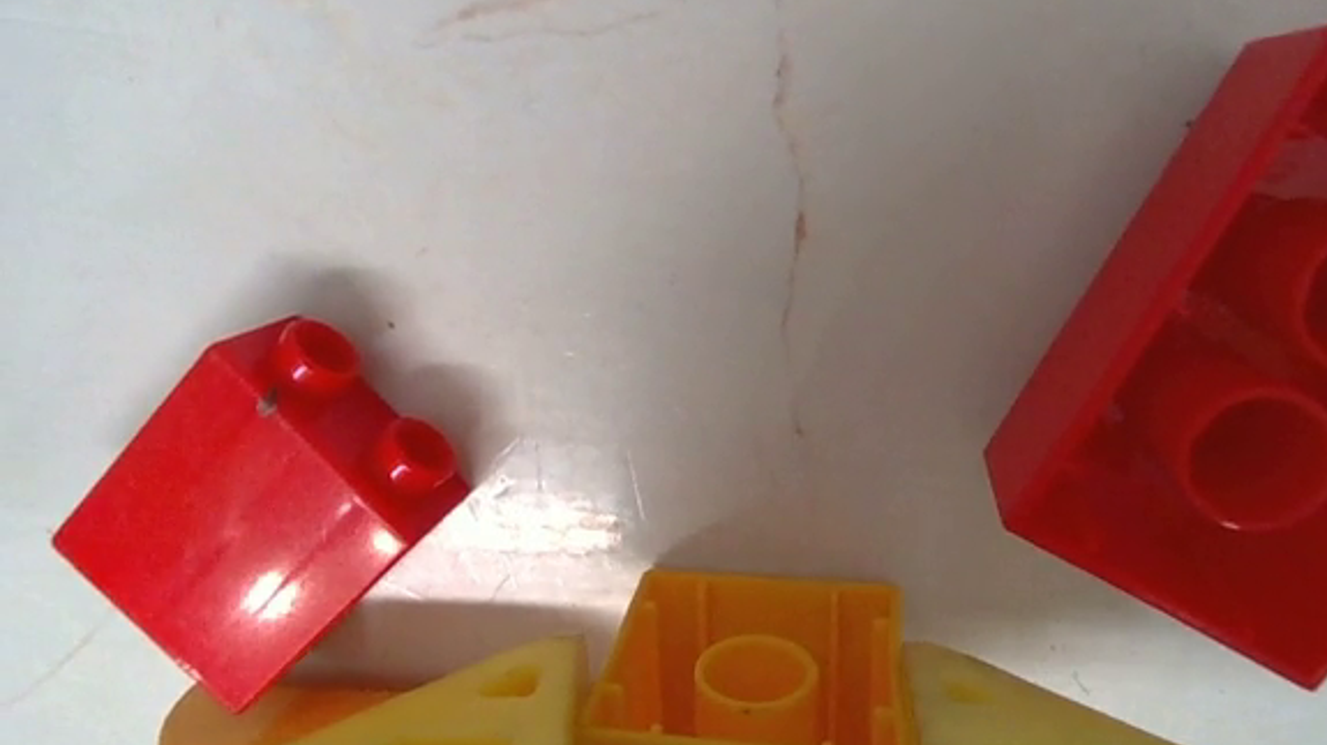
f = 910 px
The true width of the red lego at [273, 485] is 41 mm.
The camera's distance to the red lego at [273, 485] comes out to 101 mm.
